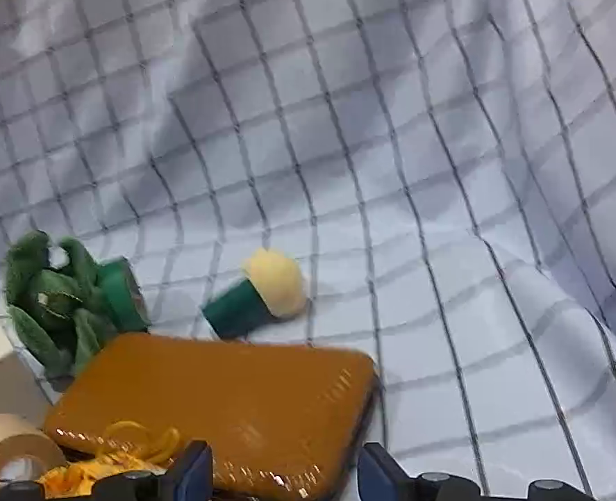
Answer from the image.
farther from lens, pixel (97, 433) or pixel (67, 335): Pixel (67, 335)
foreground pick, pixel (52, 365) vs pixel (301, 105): Pixel (52, 365)
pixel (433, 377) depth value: 21.5 centimeters
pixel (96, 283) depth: 27.5 centimeters
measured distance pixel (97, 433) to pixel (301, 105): 23.8 centimeters
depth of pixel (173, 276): 34.8 centimeters
